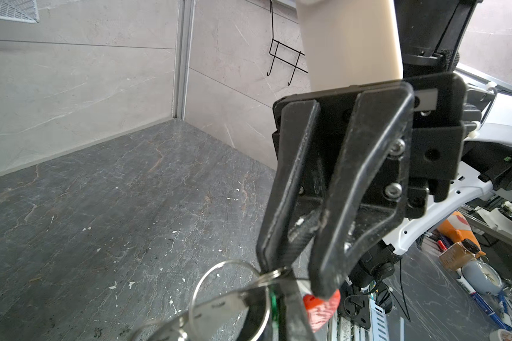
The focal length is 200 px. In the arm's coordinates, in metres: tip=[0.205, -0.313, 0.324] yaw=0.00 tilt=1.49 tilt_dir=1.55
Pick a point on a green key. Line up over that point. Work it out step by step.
Green key: at (272, 300)
Going straight down, the gripper lands at: (275, 280)
Error right in the picture ≈ -0.006 m
Error up in the picture ≈ -0.016 m
Picture right, in the arm's axes = (cos(yaw), sin(yaw)) = (cos(0.00), sin(0.00)) = (1.000, 0.000)
Picture up, in the arm's axes = (-sin(yaw), cos(yaw)) = (0.000, 1.000)
Move = error right × picture right + error up × picture up = -0.006 × (1.000, 0.000) + (-0.016) × (0.000, 1.000) = (-0.006, -0.016) m
New position = tip + move = (0.205, -0.313) + (-0.006, -0.016) = (0.199, -0.329) m
Distance to move = √((-0.006)² + (-0.016)²) = 0.017 m
Lined up before moving (within 0.02 m)? 0.017 < 0.02, so yes
